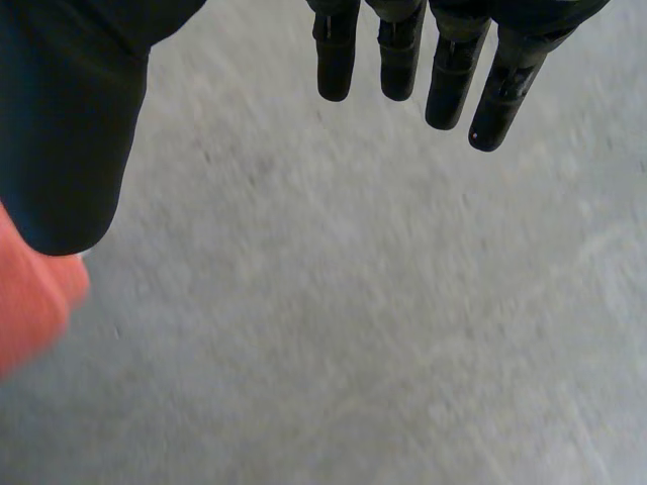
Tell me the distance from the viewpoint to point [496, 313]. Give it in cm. Its depth is about 78.0 centimeters.
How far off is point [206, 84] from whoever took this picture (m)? 0.575 meters from the camera.
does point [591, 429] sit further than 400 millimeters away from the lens Yep.
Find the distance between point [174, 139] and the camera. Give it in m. I'd say 0.593 meters.
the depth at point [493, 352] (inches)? 31.9 inches or so.
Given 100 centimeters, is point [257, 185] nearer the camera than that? Yep.
